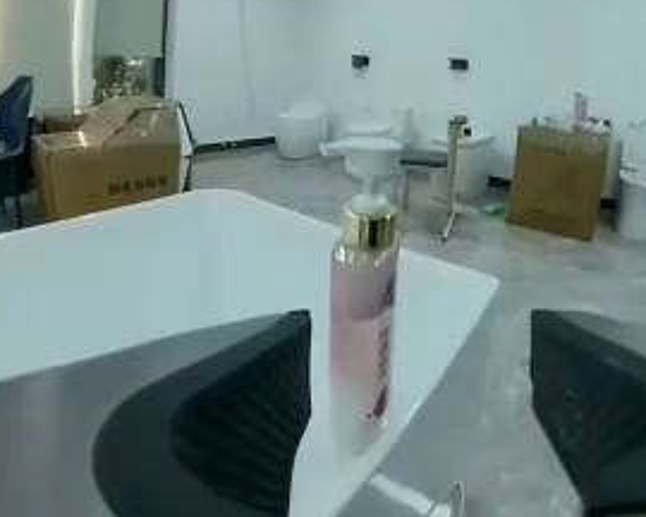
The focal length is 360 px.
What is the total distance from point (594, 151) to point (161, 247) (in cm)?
214.4

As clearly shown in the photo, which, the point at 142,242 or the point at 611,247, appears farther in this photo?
the point at 611,247

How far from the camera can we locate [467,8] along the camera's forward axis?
8.165 ft

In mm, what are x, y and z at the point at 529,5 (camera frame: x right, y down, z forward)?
(1626, -1999, 2116)

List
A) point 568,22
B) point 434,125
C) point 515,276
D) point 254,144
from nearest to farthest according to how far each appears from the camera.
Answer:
point 515,276, point 568,22, point 434,125, point 254,144

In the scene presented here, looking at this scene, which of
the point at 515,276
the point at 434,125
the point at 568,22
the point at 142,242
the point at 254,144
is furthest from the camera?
the point at 254,144

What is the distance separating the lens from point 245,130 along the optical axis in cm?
417.9

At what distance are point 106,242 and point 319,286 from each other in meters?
0.453

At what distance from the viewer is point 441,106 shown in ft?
10.052

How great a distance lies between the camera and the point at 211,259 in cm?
94.6

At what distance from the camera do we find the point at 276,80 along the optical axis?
4.136 m

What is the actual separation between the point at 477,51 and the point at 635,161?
1661 millimetres

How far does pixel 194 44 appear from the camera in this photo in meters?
3.388

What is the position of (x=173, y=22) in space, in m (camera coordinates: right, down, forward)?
(-1.629, -2.178, 3.142)

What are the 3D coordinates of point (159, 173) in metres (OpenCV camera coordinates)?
(-1.001, -0.458, 2.185)

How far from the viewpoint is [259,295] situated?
89.7 centimetres

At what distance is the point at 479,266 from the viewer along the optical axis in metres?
1.794

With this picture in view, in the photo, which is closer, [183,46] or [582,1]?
[582,1]

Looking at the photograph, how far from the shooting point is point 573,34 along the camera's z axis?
199.0 centimetres

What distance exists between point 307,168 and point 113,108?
5.869ft

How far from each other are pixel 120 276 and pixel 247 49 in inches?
148.60

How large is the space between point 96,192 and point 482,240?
2.206m
